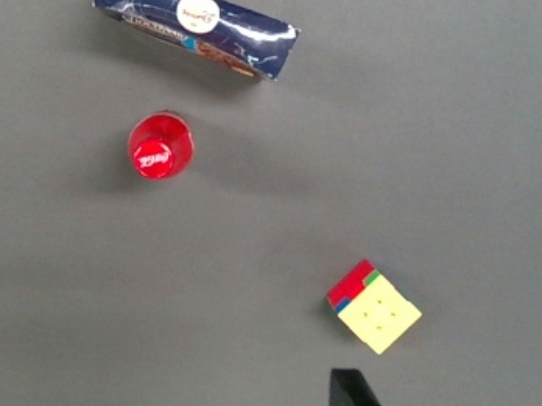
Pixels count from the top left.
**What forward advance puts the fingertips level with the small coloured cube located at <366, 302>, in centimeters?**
Roughly 39.0 cm

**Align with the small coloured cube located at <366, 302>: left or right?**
Right

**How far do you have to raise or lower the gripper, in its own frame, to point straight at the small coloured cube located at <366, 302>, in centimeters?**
11.6 cm down

